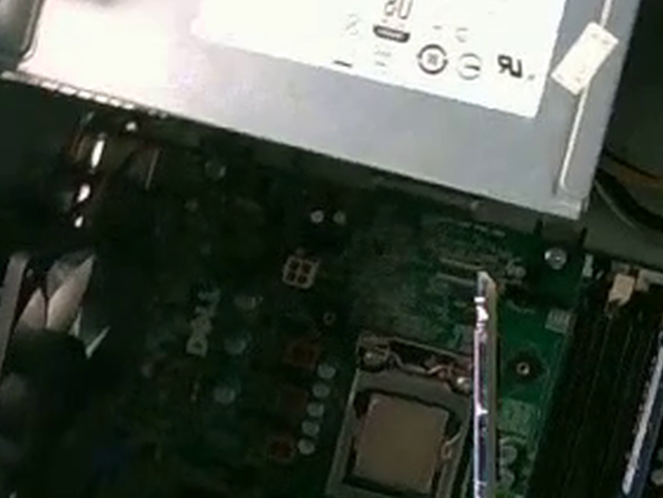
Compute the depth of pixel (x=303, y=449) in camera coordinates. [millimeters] 351 mm
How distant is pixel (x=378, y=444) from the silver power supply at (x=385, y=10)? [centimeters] 19.1 cm
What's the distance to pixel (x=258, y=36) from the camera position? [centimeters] 21.0 cm
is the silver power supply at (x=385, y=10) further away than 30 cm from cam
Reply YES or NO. NO
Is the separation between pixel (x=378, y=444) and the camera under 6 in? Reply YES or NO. NO
